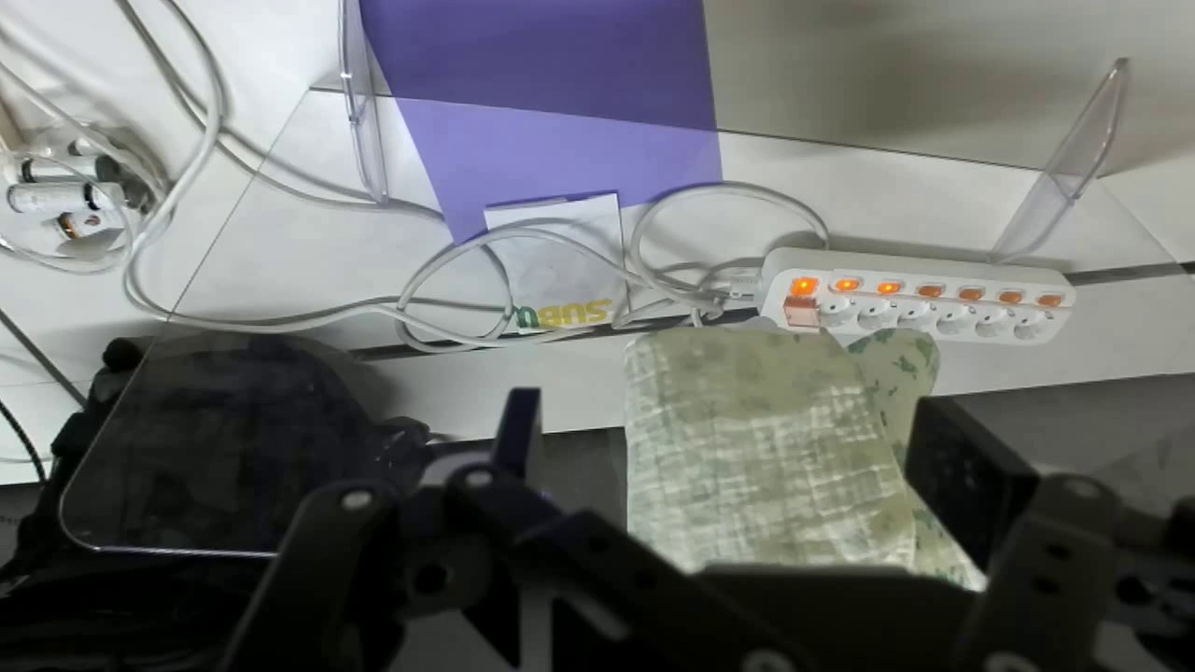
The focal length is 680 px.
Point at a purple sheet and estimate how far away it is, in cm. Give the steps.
Pixel: (554, 91)
Edges: (406, 121), (710, 86)
Span in the image = √((710 − 406)² + (121 − 86)²) = 306 px
Real span ≈ 25.7 cm
Depth = focal length × real span / span in the image = 680 × 25.7 / 306 = 57.1 cm
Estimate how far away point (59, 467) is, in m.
0.725
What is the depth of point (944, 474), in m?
0.145
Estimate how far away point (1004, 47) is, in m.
0.548
